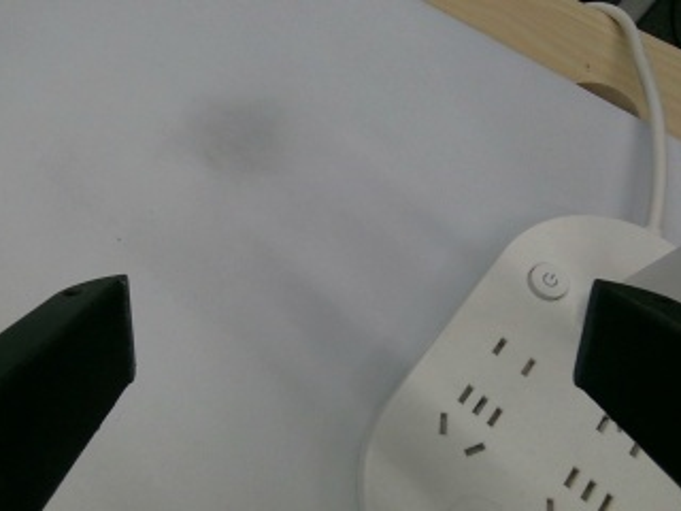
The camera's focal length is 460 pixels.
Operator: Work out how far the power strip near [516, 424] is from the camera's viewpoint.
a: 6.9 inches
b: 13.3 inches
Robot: a: 6.9 inches
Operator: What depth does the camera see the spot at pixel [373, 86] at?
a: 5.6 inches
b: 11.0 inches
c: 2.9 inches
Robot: b: 11.0 inches
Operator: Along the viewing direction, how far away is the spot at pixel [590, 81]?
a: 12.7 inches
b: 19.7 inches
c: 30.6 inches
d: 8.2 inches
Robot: a: 12.7 inches
